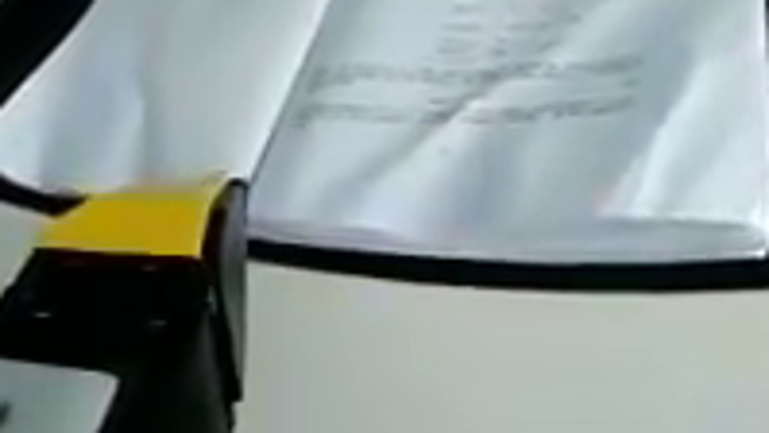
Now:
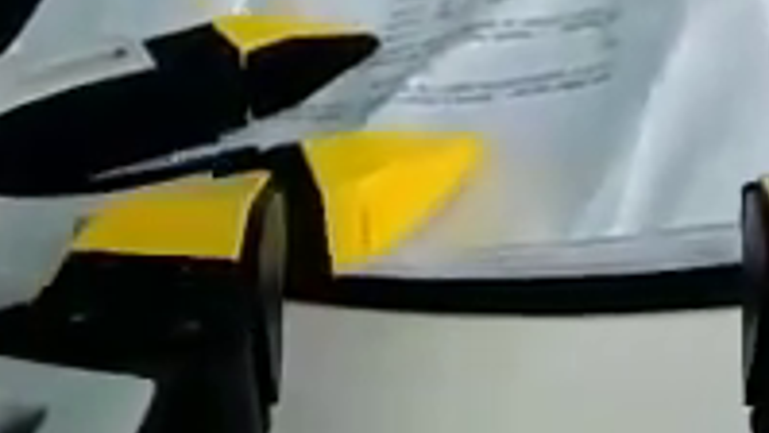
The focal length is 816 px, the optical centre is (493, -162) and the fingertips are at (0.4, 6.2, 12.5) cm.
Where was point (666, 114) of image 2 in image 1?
[675, 141]
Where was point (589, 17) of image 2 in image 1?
[617, 64]
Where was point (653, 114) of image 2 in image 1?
[664, 140]
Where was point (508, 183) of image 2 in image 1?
[545, 186]
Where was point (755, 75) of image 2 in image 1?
[748, 115]
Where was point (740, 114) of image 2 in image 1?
[734, 143]
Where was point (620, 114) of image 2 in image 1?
[637, 138]
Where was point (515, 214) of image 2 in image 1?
[550, 211]
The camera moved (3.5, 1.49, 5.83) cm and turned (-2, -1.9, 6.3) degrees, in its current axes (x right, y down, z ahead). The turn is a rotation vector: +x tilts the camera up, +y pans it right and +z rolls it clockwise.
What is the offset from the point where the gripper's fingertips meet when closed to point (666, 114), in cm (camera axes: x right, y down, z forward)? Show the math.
Same point in image 1: (675, 141)
Lens distortion: too large to triangulate
Depth by eye ≈ 17.5 cm
Right of the camera ≈ 3.9 cm
Down from the camera ≈ 6.2 cm
From the fingertips = (right, down, depth) - fingertips = (3.9, 6.2, 17.5) - (0.4, 6.2, 12.5) = (3.5, 0.0, 5.0) cm
Between the fingers? no
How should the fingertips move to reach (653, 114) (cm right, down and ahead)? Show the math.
Same point in image 1: (664, 140)
Lens distortion: too large to triangulate
Depth by eye ≈ 17.6 cm
Right of the camera ≈ 3.6 cm
Down from the camera ≈ 6.3 cm
From the fingertips = (right, down, depth) - fingertips = (3.6, 6.3, 17.6) - (0.4, 6.2, 12.5) = (3.2, 0.1, 5.1) cm
Between the fingers? no
